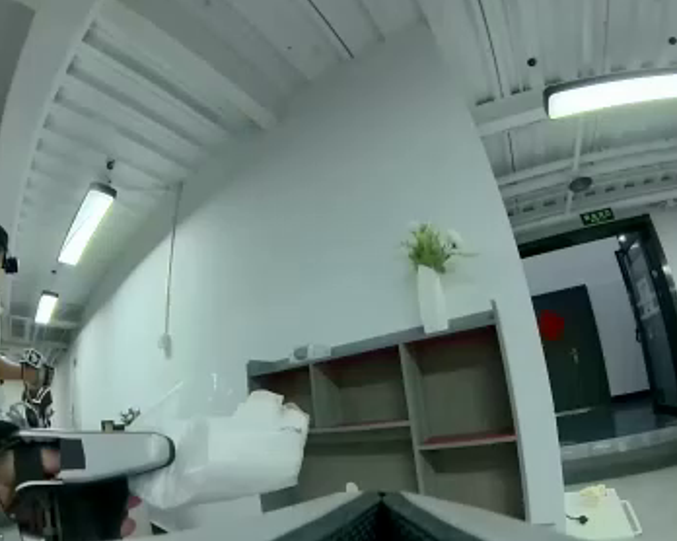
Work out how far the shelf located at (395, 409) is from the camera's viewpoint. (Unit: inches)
Roughly 31.1 in.
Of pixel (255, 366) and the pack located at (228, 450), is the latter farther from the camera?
No
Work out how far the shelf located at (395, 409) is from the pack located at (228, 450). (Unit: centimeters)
Estimated: 72.0 cm.
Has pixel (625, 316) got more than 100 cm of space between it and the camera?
Yes
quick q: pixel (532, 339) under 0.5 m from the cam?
No
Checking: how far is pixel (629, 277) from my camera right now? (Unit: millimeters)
The camera is 2804 mm from pixel (629, 277).
